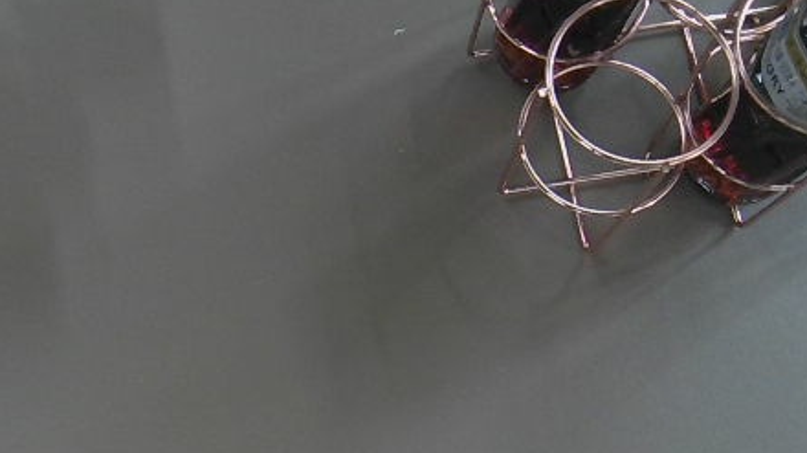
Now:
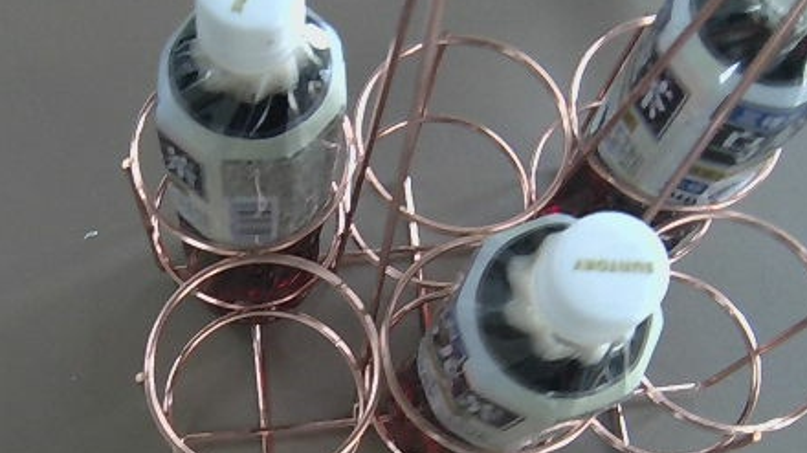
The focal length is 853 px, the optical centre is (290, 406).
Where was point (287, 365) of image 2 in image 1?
[582, 127]
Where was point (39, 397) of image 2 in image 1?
[375, 167]
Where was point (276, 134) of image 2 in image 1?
out of view
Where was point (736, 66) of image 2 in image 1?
out of view
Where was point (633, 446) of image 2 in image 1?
out of view
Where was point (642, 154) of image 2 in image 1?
out of view
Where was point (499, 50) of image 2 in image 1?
out of view
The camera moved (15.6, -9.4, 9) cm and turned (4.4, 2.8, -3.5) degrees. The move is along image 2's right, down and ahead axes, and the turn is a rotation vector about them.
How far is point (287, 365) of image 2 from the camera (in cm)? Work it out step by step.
In image 1: (582, 127)
Lens distortion: small
With the camera's turn undone = (582, 127) rotated by (-4.4, -2.8, 3.5) degrees = (544, 218)
Parallax in x = 544 - 287 = 257 px
Pixels from centre = 544 - 290 = 254 px
Depth = (focal length * move right - pixels from centre * move ahead) / parallax = (853 * 15.6 - 254 * 9) / 257 = (13306.8 - 2286) / 257 = 11020.8 / 257 = 42.9 cm
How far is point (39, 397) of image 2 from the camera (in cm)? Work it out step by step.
In image 1: (375, 167)
Lens distortion: small
With the camera's turn undone = (375, 167) rotated by (-4.4, -2.8, 3.5) degrees = (344, 241)
Parallax in x = 344 - 39 = 305 px
Pixels from centre = 344 - 290 = 54 px
Depth = (focal length * move right - pixels from centre * move ahead) / parallax = (853 * 15.6 - 54 * 9) / 305 = (13306.8 - 486) / 305 = 12820.8 / 305 = 42.0 cm
